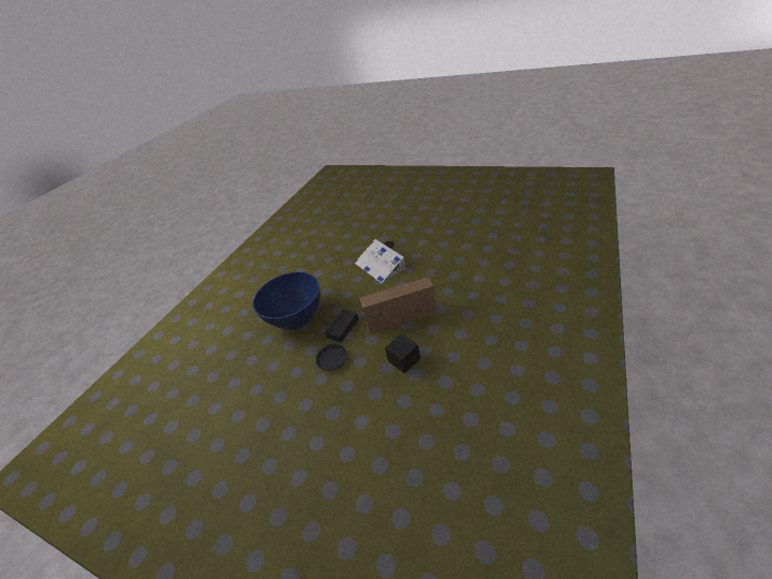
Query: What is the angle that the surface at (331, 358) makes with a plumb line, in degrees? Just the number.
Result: 90
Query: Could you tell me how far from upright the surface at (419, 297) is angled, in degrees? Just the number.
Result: 0
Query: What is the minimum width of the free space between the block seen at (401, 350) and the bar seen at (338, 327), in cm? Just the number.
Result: 10.4
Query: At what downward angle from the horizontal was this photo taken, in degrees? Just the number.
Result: 41
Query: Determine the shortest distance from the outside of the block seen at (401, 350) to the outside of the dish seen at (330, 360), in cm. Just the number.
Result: 7.4
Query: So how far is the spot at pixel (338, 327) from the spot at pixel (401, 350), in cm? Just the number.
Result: 15.1
